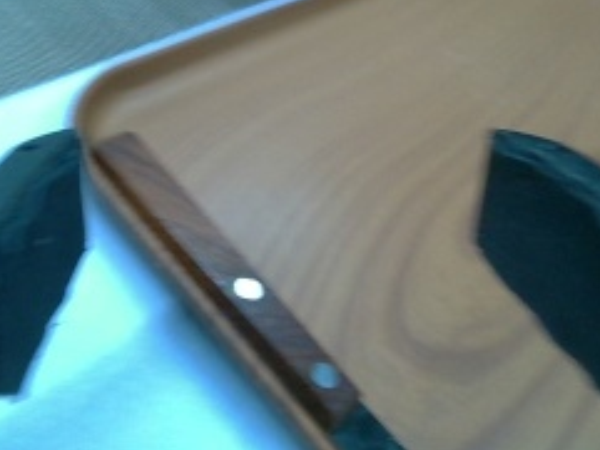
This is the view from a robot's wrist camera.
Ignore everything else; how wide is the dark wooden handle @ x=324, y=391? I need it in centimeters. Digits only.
1.3

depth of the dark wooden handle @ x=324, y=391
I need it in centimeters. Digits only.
12.6

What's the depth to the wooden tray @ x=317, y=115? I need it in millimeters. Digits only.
206

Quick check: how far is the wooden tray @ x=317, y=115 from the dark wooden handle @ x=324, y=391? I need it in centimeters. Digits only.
10.7

